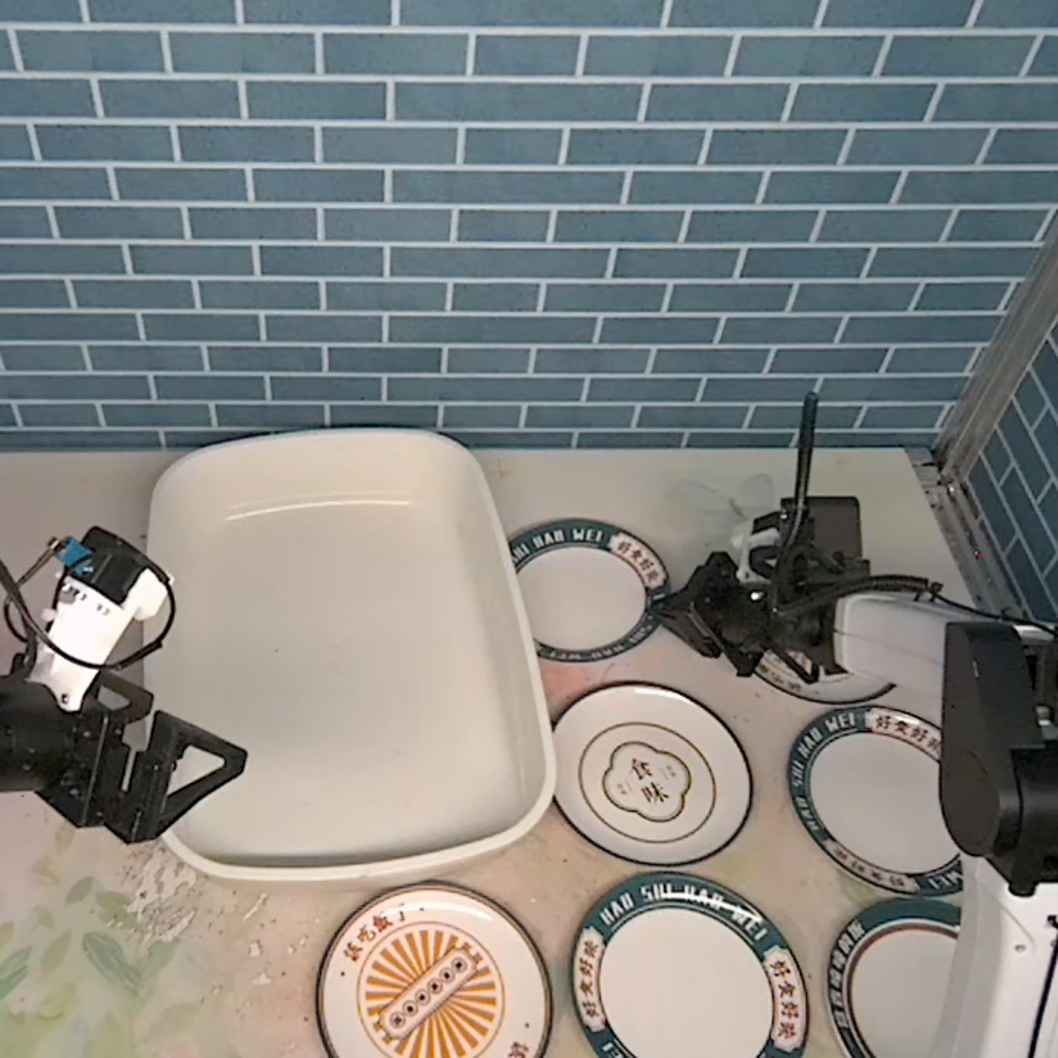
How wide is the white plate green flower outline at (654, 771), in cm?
17.8
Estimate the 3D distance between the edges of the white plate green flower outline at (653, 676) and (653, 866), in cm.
17.3
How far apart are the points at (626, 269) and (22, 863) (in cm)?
77.0
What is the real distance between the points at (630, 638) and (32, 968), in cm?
58.7
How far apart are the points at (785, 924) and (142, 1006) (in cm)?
51.2
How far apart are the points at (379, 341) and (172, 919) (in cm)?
59.4
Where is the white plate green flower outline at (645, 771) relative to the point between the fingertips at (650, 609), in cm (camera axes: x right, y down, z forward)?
-2.4, 13.8, -8.3
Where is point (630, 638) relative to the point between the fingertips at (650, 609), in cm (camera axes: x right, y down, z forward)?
-2.4, 2.6, -2.2
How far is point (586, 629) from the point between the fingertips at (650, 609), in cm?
6.3
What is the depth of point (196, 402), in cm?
122.1
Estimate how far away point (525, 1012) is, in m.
0.851
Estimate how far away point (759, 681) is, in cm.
103.3
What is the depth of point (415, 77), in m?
0.943
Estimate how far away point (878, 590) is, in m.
0.758
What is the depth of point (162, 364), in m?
1.184
